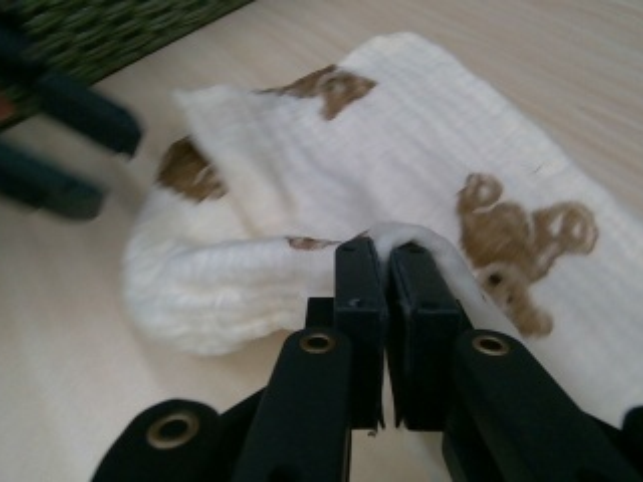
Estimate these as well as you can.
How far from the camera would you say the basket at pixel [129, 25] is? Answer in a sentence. The camera sees the basket at pixel [129, 25] at a depth of 0.284 m.
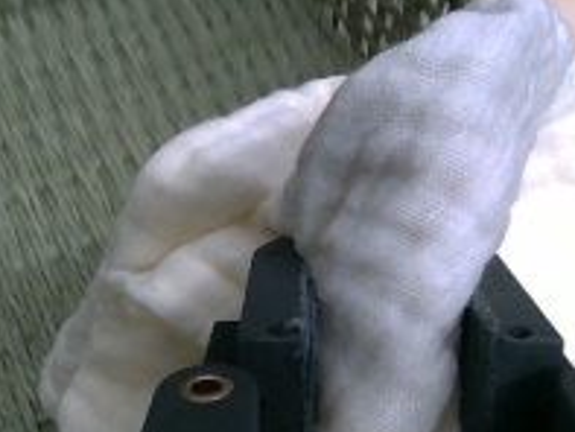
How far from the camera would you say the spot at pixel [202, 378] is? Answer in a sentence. The camera sees the spot at pixel [202, 378] at a depth of 0.073 m.
